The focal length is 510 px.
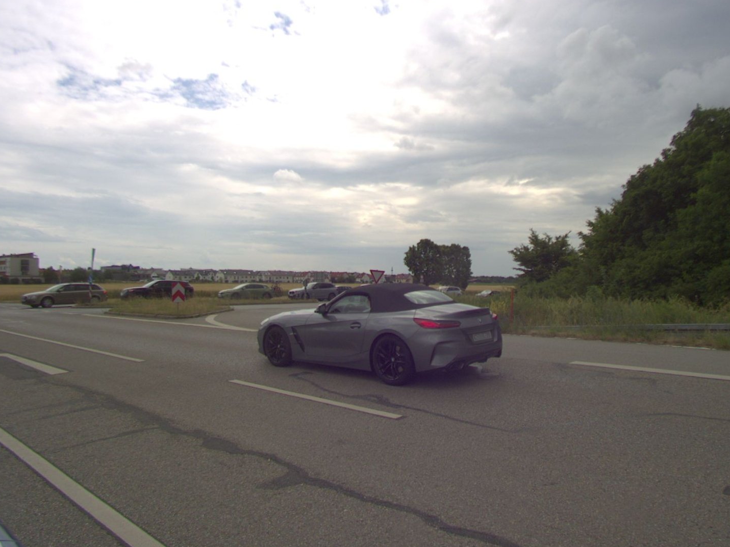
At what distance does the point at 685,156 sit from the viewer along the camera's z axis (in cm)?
2206

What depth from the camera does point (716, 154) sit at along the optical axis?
64.1ft

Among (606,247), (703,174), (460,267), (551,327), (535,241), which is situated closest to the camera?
(551,327)

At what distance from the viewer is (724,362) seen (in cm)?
775

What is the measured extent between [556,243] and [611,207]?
17.1 m

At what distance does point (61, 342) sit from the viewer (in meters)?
13.3

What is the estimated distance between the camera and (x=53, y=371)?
8733mm

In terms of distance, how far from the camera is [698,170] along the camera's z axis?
21507mm

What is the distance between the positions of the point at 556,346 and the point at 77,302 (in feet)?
108

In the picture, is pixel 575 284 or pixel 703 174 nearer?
pixel 703 174

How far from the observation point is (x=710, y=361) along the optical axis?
7885 millimetres

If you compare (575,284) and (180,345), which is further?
(575,284)

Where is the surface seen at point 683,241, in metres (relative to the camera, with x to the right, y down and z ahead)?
(13.42, -1.32, 20.83)

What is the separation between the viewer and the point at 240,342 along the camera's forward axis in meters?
11.9

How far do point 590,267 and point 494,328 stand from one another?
2216 cm

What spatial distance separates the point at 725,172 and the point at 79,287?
34673 millimetres

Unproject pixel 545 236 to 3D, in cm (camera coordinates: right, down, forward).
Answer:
(1553, -306, 4296)

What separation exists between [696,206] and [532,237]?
2102 centimetres

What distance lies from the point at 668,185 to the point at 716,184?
3175 millimetres

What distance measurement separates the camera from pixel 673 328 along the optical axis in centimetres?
1072

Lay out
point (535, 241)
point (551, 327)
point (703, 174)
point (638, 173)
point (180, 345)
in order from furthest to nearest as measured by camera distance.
point (535, 241) → point (638, 173) → point (703, 174) → point (180, 345) → point (551, 327)

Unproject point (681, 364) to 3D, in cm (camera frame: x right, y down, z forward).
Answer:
(484, 135, 757)

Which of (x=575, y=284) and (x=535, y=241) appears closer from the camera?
(x=575, y=284)
